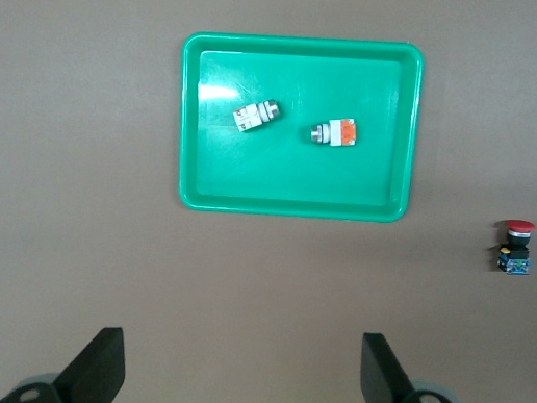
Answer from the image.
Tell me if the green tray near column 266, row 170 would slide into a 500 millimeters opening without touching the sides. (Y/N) Y
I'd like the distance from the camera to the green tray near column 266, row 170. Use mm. Close to 611 millimeters.
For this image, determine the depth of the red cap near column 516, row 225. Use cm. I'd say 59.3 centimeters.
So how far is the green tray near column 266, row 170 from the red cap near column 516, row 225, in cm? About 38.0 centimeters, straight-line.
